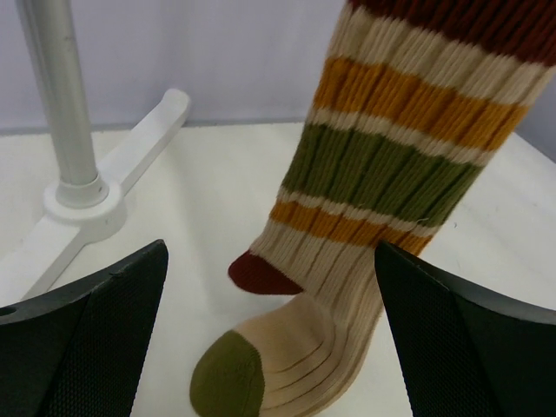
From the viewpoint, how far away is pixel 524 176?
47.8cm

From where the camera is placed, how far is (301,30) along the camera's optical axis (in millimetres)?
391

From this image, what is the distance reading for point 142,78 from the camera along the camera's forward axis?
36.5cm

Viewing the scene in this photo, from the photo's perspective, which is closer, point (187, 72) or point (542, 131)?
point (187, 72)

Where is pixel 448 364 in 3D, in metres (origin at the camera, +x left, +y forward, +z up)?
(-0.045, 0.089, -0.041)

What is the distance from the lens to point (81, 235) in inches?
9.79

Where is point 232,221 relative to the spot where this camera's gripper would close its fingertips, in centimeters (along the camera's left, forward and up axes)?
(3.8, 15.8, 0.8)

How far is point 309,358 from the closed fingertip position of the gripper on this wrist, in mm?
105

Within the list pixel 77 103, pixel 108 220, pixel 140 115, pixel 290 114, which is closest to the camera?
pixel 77 103

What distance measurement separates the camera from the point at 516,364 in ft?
0.210

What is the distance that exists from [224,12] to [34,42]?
0.221 metres

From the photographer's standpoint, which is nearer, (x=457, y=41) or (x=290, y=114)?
(x=457, y=41)

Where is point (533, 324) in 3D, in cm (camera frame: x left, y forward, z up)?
(-4.6, 6.1, -2.1)

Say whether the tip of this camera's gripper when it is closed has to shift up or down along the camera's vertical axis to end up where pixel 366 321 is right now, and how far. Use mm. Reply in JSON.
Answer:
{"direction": "down", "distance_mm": 36}

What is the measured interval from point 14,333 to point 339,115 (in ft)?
0.320

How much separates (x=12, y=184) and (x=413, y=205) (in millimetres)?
318

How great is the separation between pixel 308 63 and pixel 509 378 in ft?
1.378

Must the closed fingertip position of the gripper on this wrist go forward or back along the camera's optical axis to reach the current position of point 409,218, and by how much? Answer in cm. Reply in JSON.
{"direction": "back", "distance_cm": 2.5}

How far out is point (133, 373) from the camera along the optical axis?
0.373 ft

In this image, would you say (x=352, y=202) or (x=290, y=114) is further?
(x=290, y=114)

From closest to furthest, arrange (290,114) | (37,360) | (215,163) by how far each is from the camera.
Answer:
(37,360) → (215,163) → (290,114)

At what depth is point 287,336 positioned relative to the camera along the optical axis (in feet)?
0.750

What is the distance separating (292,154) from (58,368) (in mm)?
344

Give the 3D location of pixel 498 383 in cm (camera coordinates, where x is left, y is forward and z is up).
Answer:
(-4.5, 7.0, -3.6)

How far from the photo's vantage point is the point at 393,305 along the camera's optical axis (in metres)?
0.130

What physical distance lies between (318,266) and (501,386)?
85mm

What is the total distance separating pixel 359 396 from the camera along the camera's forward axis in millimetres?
226
